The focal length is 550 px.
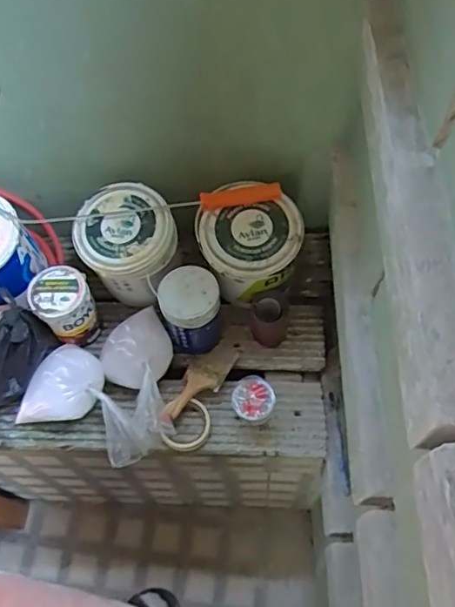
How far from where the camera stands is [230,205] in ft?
3.217

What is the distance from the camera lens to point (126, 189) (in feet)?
3.302

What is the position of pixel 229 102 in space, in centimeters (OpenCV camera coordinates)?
(0.1, -34.6, 94.6)

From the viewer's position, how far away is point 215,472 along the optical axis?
3.686 feet

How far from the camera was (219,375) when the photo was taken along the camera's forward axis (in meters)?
1.025

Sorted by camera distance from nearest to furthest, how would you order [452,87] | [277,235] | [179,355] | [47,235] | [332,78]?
1. [452,87]
2. [332,78]
3. [277,235]
4. [179,355]
5. [47,235]

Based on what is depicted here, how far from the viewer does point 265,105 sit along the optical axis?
0.931m

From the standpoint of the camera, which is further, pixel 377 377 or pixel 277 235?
pixel 277 235

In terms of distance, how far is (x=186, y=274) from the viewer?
3.208 feet

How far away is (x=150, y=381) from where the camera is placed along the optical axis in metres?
0.962

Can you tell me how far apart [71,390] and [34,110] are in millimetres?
505

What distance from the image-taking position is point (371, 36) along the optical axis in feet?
2.254

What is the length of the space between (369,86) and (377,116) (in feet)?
0.175

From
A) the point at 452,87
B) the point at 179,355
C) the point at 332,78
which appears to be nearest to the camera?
the point at 452,87

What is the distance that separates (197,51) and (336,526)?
2.746 ft

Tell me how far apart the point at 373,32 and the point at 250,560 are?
124.6 centimetres

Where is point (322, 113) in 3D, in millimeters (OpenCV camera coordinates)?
(154, -311, 909)

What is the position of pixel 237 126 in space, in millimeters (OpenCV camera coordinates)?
(16, -312, 972)

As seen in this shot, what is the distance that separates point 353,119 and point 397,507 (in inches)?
23.21

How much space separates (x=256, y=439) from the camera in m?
1.000

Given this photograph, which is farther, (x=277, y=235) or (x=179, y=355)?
(x=179, y=355)

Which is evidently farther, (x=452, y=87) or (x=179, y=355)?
(x=179, y=355)

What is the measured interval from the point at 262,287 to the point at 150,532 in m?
0.797
